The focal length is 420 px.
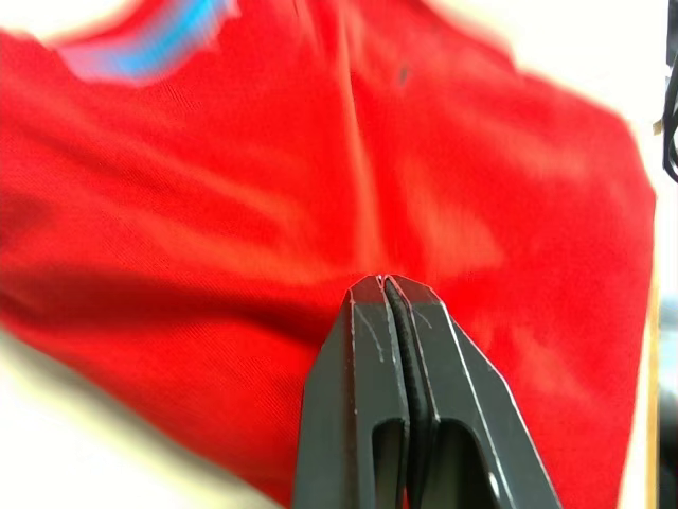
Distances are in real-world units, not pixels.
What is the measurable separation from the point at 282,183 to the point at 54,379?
0.07 meters

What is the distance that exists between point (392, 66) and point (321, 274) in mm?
92

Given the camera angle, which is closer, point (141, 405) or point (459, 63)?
point (141, 405)

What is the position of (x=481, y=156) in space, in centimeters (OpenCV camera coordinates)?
(4.6, -3.1, 13.4)

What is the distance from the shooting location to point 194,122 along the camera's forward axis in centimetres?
12.0

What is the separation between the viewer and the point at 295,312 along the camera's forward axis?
0.09 meters

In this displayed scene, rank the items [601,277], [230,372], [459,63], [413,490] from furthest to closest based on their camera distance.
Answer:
1. [459,63]
2. [601,277]
3. [230,372]
4. [413,490]

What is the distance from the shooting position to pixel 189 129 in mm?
118

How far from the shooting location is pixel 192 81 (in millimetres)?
126

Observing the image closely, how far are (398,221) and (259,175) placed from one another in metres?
0.04

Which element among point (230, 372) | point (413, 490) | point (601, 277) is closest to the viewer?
point (413, 490)

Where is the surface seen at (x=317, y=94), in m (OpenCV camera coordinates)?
(-0.007, -0.050, 0.132)

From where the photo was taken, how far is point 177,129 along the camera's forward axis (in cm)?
11.7

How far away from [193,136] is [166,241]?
37 mm

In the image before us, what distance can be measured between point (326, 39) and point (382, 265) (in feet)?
0.29

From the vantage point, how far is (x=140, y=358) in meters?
0.09

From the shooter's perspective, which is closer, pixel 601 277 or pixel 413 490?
pixel 413 490

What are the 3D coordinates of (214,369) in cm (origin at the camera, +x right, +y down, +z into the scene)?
(-2.6, 2.4, 8.7)

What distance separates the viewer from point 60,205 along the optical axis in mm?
96

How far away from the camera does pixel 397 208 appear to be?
119mm

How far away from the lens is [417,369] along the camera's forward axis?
0.06 m

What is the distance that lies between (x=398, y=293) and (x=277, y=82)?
0.283 feet

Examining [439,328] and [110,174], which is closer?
[439,328]
